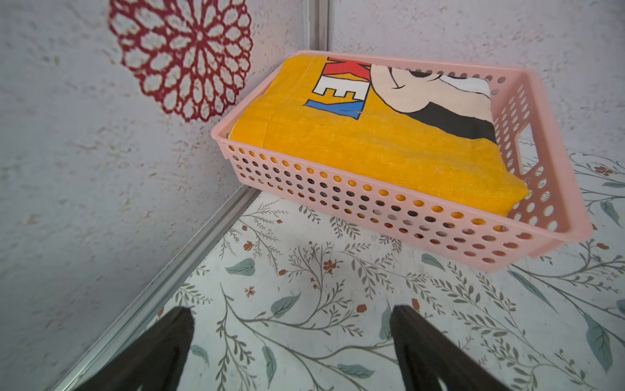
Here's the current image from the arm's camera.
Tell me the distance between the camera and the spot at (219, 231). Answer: The spot at (219, 231) sits about 27.4 centimetres away.
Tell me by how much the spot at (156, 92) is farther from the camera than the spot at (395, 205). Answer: About 3.2 centimetres.
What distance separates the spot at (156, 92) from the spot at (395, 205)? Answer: Close to 26.2 centimetres.
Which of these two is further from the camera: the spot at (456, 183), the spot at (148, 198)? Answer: The spot at (148, 198) is more distant.
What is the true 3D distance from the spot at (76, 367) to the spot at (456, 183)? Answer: They're about 37.3 centimetres apart.
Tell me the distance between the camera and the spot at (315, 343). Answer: I'd estimate 19.1 centimetres.
